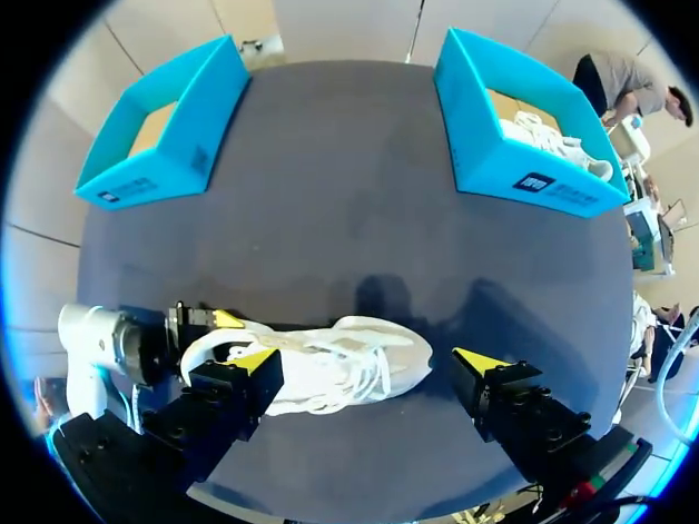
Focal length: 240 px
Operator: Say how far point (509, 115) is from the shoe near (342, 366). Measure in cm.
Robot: 56.0 centimeters.
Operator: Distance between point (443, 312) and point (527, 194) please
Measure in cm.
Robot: 23.7 centimeters.
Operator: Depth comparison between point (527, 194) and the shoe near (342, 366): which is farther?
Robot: Point (527, 194).
